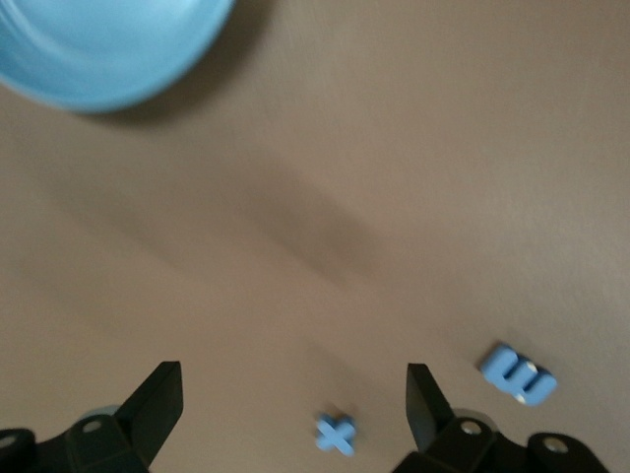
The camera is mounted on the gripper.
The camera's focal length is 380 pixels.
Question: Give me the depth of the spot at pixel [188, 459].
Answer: about 28.6 cm

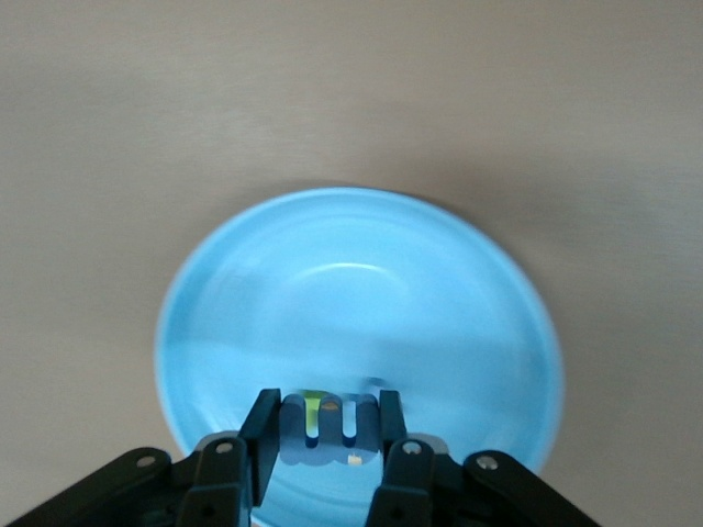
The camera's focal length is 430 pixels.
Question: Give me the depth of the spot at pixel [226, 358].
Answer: about 23.4 cm

